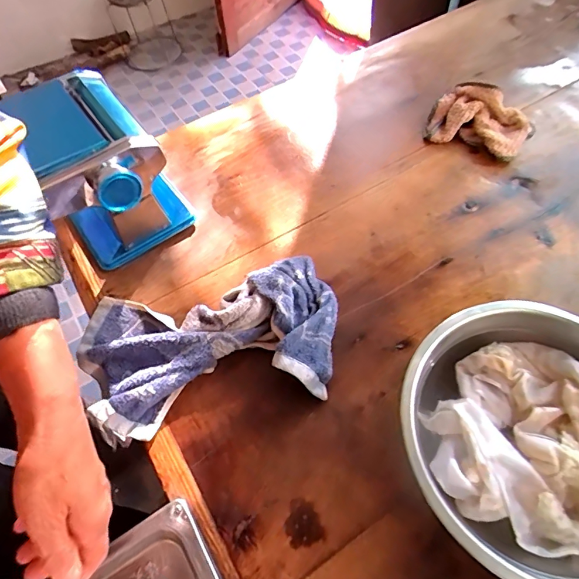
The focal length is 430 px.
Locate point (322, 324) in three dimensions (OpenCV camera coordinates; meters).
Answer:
(0.032, 0.035, 0.428)

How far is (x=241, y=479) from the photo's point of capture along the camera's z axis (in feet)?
1.281

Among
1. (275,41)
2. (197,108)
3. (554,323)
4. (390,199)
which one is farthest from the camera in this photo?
(275,41)

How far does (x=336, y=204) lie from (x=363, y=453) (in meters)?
0.329

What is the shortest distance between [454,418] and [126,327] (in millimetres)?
347

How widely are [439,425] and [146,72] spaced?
1992 mm

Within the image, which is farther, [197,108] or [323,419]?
[197,108]

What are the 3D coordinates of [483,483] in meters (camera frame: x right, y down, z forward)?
(0.151, 0.151, 0.333)

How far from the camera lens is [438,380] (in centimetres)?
48.1

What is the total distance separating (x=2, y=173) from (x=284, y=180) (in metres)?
0.371

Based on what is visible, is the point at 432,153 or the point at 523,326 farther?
the point at 432,153

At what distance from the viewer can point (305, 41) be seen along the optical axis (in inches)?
81.66

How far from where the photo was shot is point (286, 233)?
1.795 feet

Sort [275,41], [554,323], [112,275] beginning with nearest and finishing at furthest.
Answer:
[554,323] → [112,275] → [275,41]

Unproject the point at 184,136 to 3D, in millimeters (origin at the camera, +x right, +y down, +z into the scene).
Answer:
(-158, -230, 648)

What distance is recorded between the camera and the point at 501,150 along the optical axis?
0.620 metres

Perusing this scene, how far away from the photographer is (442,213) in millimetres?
566

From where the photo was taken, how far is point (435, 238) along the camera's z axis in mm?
541

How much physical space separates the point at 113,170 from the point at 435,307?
1.222ft

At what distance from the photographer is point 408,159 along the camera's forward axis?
0.657 meters

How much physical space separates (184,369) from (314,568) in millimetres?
208

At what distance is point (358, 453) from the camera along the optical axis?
0.403 metres

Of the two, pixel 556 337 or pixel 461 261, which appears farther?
pixel 461 261
